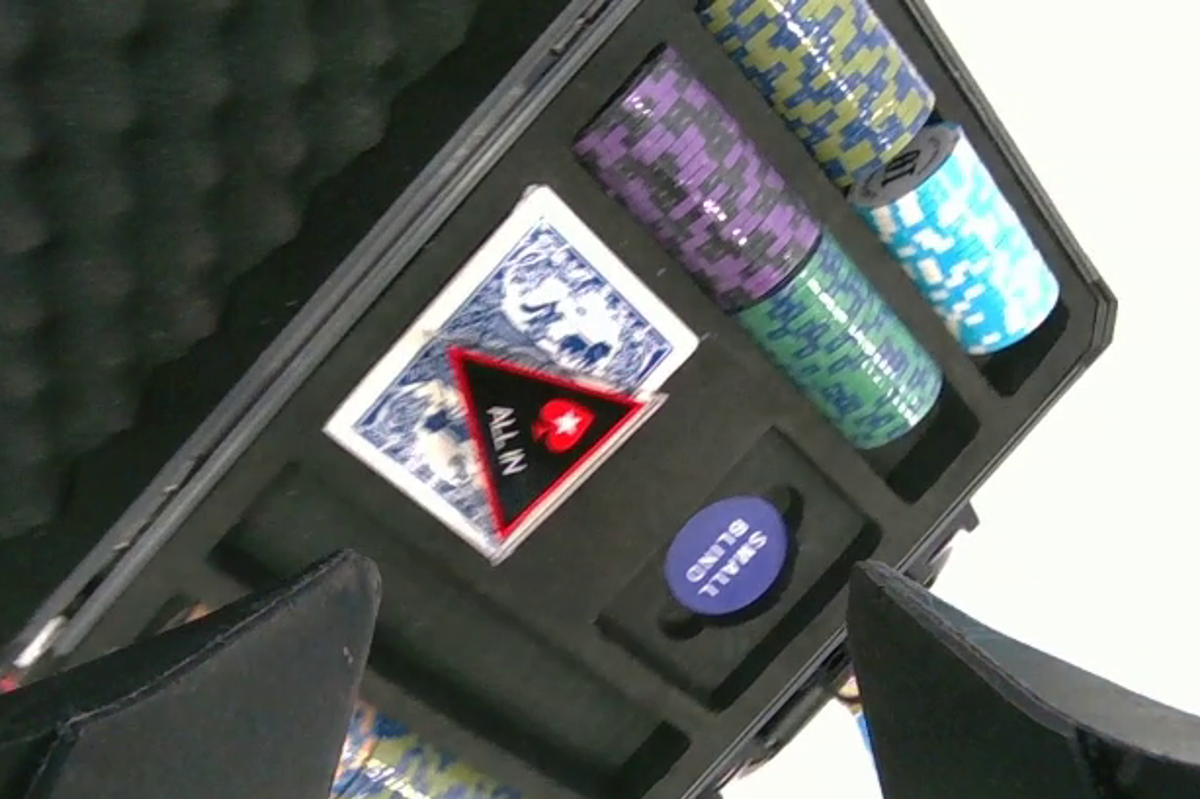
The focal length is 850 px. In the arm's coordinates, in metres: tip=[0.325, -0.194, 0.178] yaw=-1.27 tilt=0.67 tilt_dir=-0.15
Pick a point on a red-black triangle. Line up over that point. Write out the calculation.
Red-black triangle: pixel (546, 420)
Going straight down, the gripper lands at: (507, 441)
Error right in the image ≈ 0.011 m
Error up in the image ≈ 0.006 m
Image right, in the arm's axes = (cos(yaw), sin(yaw)) = (cos(-1.27), sin(-1.27)) = (0.296, -0.955)
Image up, in the arm's axes = (-sin(yaw), cos(yaw)) = (0.955, 0.296)
Move = error right · image right + error up · image up = 0.011 · (0.296, -0.955) + 0.006 · (0.955, 0.296) = (0.009, -0.009) m
New position = tip + move = (0.325, -0.194) + (0.009, -0.009) = (0.334, -0.203) m
Length of the move = √(0.009² + (-0.009)²) = 0.013 m
Lined up before the move (within 0.02 m)? 0.013 < 0.02, so yes
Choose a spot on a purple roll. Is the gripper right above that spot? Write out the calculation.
Purple roll: pixel (667, 151)
Going straight down, the gripper lands at: (507, 441)
Error right in the image ≈ 0.044 m
Error up in the image ≈ 0.078 m
Image right, in the arm's axes = (cos(yaw), sin(yaw)) = (cos(-1.27), sin(-1.27)) = (0.296, -0.955)
Image up, in the arm's axes = (-sin(yaw), cos(yaw)) = (0.955, 0.296)
Move = error right · image right + error up · image up = 0.044 · (0.296, -0.955) + 0.078 · (0.955, 0.296) = (0.088, -0.019) m
New position = tip + move = (0.325, -0.194) + (0.088, -0.019) = (0.413, -0.213) m
Length of the move = √(0.088² + (-0.019)²) = 0.090 m
Lined up (within 0.02 m)? 0.090 ≥ 0.02, so no
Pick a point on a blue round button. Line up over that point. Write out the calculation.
Blue round button: pixel (724, 565)
Going straight down, the gripper lands at: (507, 441)
Error right in the image ≈ 0.083 m
Error up in the image ≈ -0.060 m
Image right, in the arm's axes = (cos(yaw), sin(yaw)) = (cos(-1.27), sin(-1.27)) = (0.296, -0.955)
Image up, in the arm's axes = (-sin(yaw), cos(yaw)) = (0.955, 0.296)
Move = error right · image right + error up · image up = 0.083 · (0.296, -0.955) + (-0.060) · (0.955, 0.296) = (-0.033, -0.097) m
New position = tip + move = (0.325, -0.194) + (-0.033, -0.097) = (0.292, -0.291) m
Length of the move = √((-0.033)² + (-0.097)²) = 0.102 m
Lined up before the move (within 0.02 m)? 0.102 ≥ 0.02, so no
